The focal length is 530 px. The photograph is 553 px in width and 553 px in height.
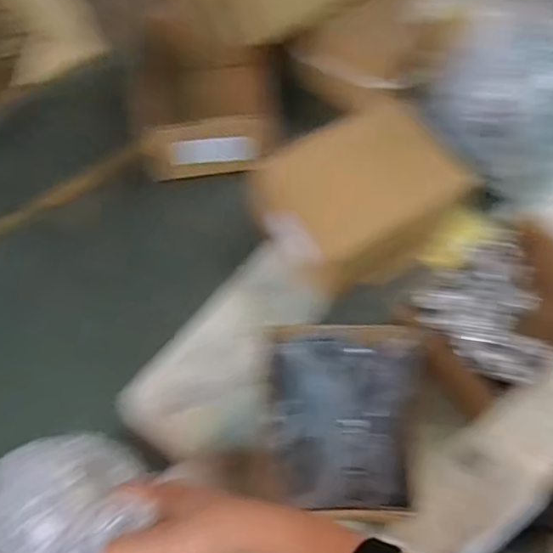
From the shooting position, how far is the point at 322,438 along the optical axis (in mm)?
492

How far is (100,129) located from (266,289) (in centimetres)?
32.8

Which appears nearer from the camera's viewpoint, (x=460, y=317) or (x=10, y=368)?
(x=460, y=317)

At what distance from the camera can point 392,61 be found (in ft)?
2.391

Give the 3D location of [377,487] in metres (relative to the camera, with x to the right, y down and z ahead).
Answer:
(0.097, 0.202, 0.479)

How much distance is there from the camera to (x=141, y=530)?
0.320m

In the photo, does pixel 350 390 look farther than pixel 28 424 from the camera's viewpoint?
No

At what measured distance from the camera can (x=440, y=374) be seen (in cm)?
50.8

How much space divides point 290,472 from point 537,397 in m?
0.256

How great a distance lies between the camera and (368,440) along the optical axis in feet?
1.605

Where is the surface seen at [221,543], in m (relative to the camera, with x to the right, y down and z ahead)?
(-0.035, 0.169, 0.317)

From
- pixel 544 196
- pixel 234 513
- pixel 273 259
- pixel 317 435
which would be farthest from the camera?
pixel 544 196

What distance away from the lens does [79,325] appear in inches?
30.65

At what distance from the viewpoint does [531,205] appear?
698 millimetres

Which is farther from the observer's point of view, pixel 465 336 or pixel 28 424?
pixel 28 424

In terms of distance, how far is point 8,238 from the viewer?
71.0 cm

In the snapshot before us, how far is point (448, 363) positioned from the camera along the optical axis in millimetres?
507

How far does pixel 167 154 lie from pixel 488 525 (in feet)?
1.834

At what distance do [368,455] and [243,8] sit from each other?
0.529 metres

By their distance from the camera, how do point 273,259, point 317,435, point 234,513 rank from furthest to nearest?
1. point 273,259
2. point 317,435
3. point 234,513

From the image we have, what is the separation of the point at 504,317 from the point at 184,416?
35.6 cm

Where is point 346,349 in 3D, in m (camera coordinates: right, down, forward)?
(0.070, 0.075, 0.521)

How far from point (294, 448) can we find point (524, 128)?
1.443ft
